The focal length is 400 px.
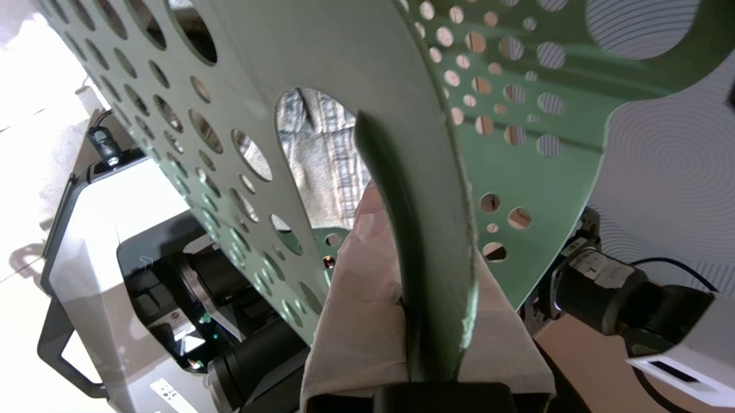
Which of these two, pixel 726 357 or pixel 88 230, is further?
pixel 88 230

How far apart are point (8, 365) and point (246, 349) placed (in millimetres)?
632

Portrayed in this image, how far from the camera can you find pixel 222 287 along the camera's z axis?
732mm

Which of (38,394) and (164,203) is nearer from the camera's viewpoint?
(164,203)

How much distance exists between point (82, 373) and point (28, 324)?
23.7cm

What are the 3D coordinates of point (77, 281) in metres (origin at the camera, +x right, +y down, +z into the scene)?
(-0.417, 0.109, 0.563)

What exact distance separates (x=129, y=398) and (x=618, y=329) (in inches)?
29.25

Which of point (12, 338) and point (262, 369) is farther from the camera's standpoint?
point (12, 338)

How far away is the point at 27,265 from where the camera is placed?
0.726 meters

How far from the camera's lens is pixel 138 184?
540 mm

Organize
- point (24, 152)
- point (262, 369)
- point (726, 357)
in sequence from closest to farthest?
1. point (726, 357)
2. point (262, 369)
3. point (24, 152)

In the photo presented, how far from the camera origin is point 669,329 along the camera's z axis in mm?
363

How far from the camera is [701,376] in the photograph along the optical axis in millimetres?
340

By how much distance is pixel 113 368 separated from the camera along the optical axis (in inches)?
25.24

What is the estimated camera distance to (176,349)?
0.709 m

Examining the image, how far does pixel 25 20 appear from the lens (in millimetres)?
623

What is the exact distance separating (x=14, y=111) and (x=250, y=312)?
1.705 feet

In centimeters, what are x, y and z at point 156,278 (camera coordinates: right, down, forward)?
(-35.5, 12.0, 65.7)

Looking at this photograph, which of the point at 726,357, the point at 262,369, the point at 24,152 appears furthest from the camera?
the point at 24,152

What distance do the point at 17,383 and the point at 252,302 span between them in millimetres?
502

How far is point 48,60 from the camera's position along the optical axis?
65.3 cm

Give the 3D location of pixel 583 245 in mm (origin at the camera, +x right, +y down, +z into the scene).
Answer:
(237, 43, 430)

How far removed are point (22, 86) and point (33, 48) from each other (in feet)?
0.212
